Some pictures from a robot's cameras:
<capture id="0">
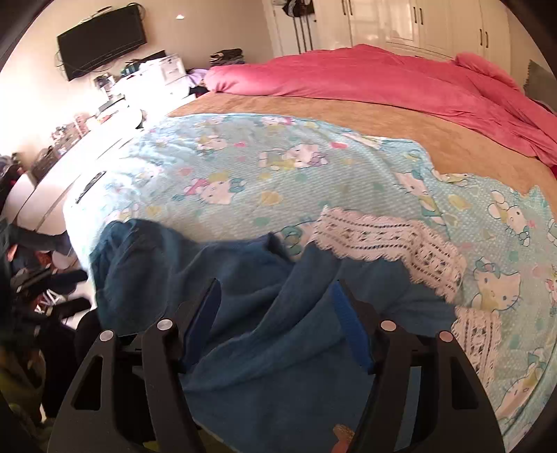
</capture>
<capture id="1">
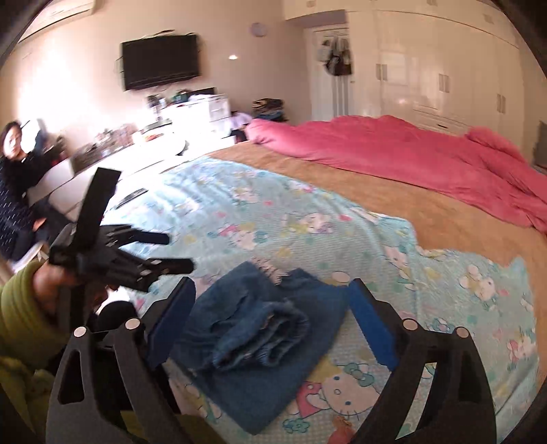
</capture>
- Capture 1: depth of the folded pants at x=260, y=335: 23 centimeters.
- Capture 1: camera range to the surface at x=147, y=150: 132 centimeters.
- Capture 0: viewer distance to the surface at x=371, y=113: 47 centimeters.
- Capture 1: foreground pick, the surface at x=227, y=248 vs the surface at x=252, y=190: The surface at x=227, y=248.
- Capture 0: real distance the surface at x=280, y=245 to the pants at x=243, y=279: 6 centimeters.
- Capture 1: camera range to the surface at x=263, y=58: 207 centimeters.
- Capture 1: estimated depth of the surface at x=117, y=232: 22 centimeters.
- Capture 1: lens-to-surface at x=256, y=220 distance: 50 centimeters.
